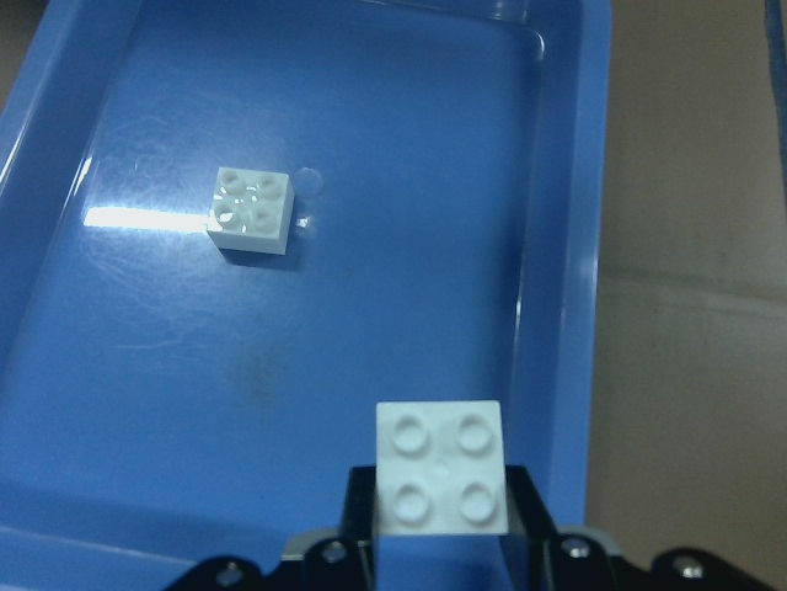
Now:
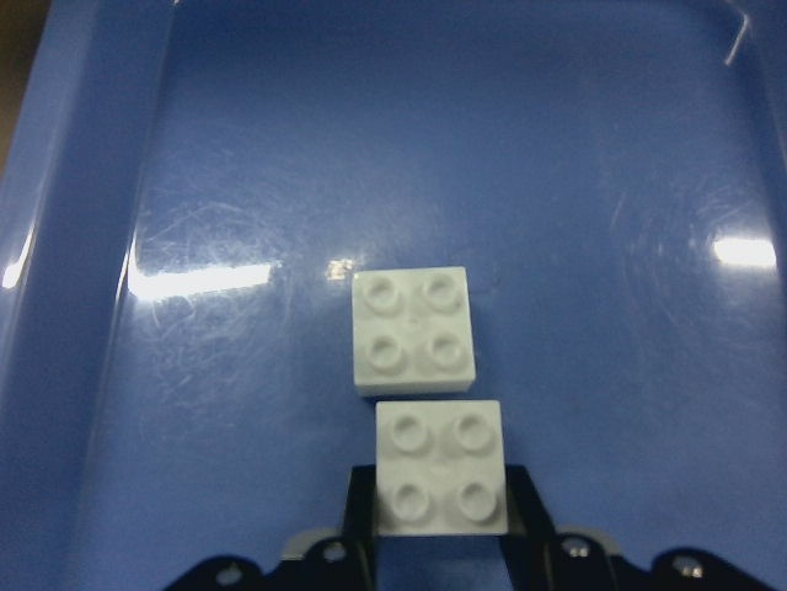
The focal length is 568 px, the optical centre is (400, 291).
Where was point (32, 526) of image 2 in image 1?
[6, 287]
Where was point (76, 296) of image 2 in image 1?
[51, 160]
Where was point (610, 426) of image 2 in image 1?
[369, 289]
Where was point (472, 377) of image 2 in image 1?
[277, 238]
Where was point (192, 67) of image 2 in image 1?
[153, 23]
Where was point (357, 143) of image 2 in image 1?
[253, 90]
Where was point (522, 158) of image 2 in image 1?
[360, 116]
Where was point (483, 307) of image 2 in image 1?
[309, 207]
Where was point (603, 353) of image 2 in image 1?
[377, 246]
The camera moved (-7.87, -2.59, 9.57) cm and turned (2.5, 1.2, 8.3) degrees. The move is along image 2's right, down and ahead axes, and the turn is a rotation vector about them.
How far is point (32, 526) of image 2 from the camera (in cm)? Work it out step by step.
Match in image 1: (6, 287)
Lens distortion: small
Without the rotation = (6, 287) rotated by (-2.5, -1.2, -8.3) degrees = (-8, 371)
Parallax in y = 371 - 526 = -155 px
Pixels from centre = 371 - 291 = 80 px
Depth = (focal length × move down - pixels from centre × move ahead) / parallax = (568 × (-2.59) - 80 × 9.57) / (-155) = (-1471.12 - 765.6) / (-155) = -2236.72 / (-155) = 14.4 cm
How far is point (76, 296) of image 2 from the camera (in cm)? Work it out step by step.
Match in image 1: (51, 160)
Lens distortion: small
Without the rotation = (51, 160) rotated by (-2.5, -1.2, -8.3) degrees = (23, 237)
Parallax in y = 237 - 296 = -59 px
Pixels from centre = 237 - 291 = -54 px
Depth = (focal length × move down - pixels from centre × move ahead) / parallax = (568 × (-2.59) - (-54) × 9.57) / (-59) = (-1471.12 - (-516.78)) / (-59) = -954.34 / (-59) = 16.2 cm
